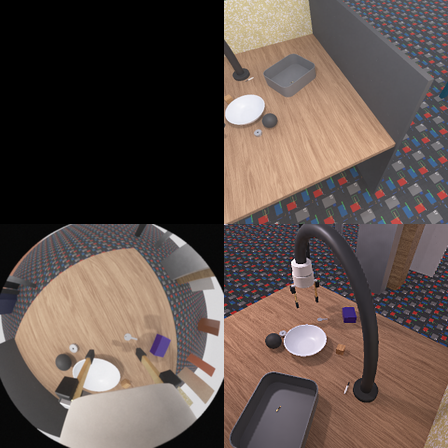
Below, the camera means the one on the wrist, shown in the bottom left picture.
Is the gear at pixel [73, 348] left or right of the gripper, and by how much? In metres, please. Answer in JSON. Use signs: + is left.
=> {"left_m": 0.14}
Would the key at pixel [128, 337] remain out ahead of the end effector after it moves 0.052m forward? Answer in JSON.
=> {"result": true}
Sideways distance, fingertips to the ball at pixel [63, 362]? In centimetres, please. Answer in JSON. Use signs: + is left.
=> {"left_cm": 17}
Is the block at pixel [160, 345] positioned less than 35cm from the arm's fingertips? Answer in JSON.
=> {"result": true}
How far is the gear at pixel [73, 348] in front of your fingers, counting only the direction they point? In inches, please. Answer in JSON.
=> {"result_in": 4}
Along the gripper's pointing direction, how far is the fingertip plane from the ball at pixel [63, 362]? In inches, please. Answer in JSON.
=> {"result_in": 2}
